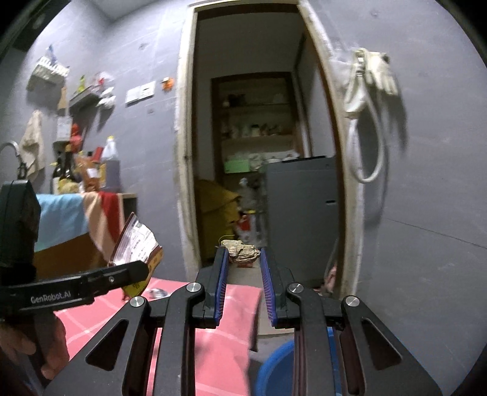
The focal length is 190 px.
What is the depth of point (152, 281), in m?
0.425
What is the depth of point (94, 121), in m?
0.746
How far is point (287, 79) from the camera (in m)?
1.779
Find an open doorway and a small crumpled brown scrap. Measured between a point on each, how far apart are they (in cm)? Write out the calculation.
Open doorway: pixel (256, 152), depth ~ 196.4 cm
Small crumpled brown scrap: pixel (242, 253), depth ~ 12.5 cm
Offset across the image ~ 59.5 cm
Depth offset = 196.4 - 12.5 = 183.9 cm
Total distance = sqrt(offset across the image**2 + depth offset**2) = sqrt(59.5**2 + 183.9**2) = 193.3 cm
